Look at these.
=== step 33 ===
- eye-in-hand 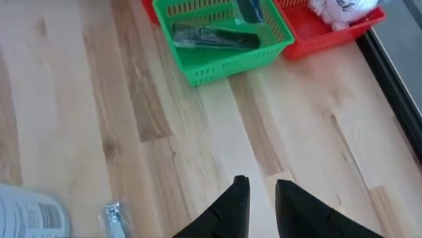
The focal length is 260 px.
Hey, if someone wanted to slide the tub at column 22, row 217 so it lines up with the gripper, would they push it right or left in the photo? right
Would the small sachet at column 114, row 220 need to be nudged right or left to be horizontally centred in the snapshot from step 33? right
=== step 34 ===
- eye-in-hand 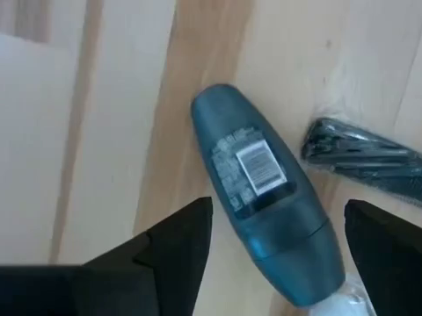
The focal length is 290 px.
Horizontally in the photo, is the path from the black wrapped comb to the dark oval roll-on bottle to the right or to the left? left
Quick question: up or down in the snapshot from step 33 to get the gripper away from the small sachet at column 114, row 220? up
